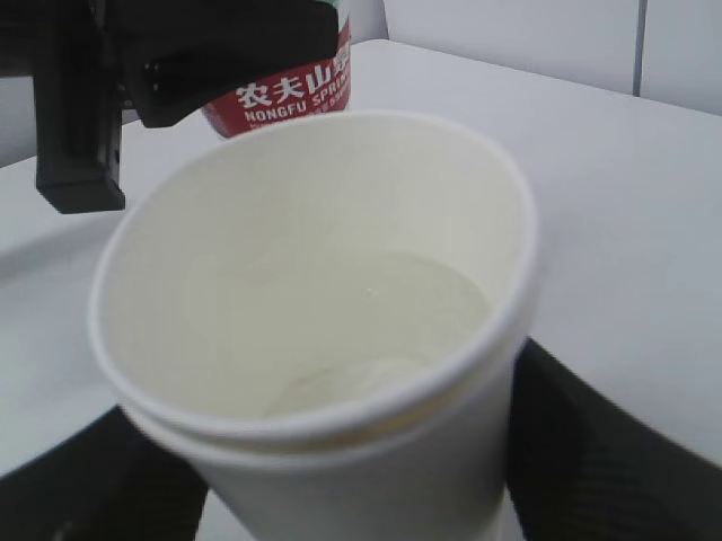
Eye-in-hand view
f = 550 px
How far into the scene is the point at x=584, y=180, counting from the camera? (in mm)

346 millimeters, roughly.

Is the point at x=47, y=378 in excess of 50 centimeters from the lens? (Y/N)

N

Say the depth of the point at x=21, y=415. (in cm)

Roughly 27.9 centimeters.

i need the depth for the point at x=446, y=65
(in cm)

About 61.6 centimeters from the camera.

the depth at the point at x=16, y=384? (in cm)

Around 30.1 centimeters.

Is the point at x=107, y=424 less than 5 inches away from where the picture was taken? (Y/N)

Y

